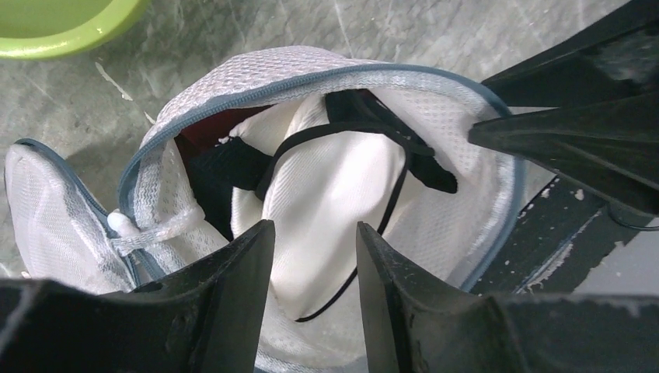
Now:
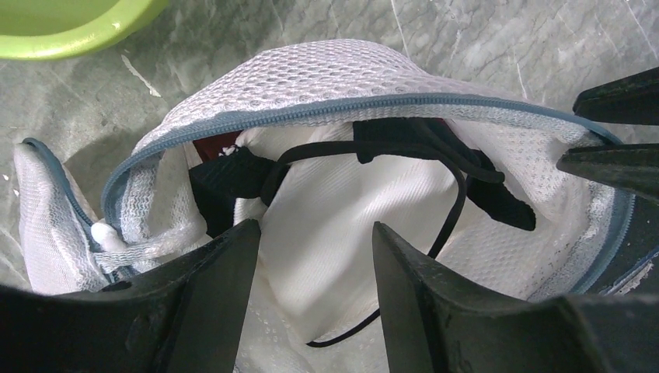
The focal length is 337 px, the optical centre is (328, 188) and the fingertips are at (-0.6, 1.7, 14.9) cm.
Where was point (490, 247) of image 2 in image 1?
[432, 214]
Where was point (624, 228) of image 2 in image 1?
[523, 186]
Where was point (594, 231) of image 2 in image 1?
[503, 192]
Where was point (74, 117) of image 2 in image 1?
[48, 119]
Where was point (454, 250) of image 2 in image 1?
[405, 221]
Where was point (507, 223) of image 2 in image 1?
[437, 189]
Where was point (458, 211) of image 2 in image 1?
[402, 181]
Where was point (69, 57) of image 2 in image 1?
[50, 60]
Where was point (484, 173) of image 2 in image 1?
[419, 148]
